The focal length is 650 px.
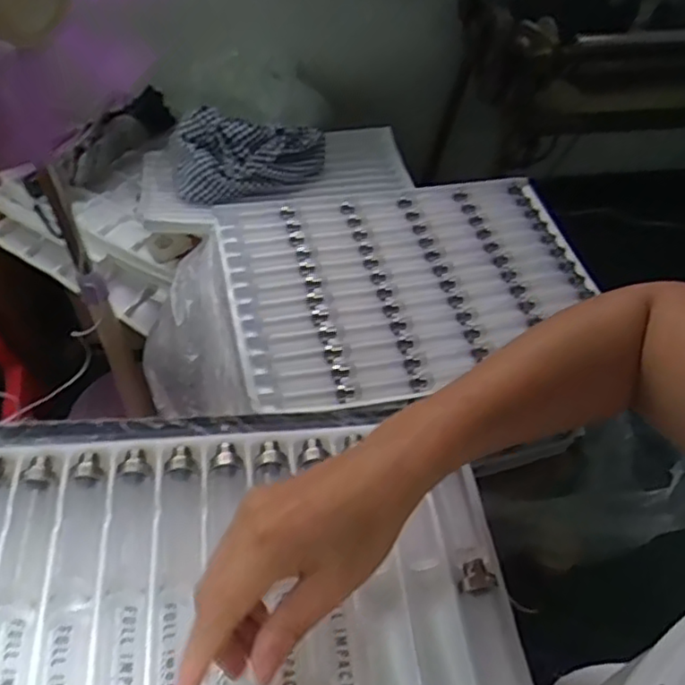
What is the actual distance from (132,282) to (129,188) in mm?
176

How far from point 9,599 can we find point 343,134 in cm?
101.1

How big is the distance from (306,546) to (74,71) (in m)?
1.054

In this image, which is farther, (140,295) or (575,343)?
(140,295)

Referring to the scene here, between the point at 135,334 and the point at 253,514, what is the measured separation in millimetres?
811

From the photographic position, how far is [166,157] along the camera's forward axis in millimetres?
1123

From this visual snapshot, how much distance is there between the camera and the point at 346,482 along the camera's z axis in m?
0.284

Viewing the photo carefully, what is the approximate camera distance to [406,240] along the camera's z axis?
858 mm

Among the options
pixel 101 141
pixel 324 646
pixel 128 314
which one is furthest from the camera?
pixel 101 141

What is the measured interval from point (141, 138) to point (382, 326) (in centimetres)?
69.1

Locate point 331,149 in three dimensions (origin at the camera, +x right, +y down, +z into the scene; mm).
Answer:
(-19, -341, 1150)

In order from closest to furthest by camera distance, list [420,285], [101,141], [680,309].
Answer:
[680,309] < [420,285] < [101,141]

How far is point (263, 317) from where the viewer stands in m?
0.754

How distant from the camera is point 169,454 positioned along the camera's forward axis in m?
0.392

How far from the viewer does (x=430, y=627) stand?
1.157 feet

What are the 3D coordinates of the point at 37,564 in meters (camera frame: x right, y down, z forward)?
(-0.164, 0.119, 0.344)

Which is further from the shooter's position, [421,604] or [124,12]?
[124,12]

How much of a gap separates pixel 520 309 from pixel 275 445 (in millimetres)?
480

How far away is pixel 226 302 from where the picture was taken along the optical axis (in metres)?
0.784

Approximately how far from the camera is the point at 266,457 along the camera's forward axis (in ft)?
1.282

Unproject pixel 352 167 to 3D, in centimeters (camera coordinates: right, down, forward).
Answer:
(1.7, -31.0, 115.1)

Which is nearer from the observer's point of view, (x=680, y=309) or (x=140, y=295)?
(x=680, y=309)

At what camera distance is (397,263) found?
824mm
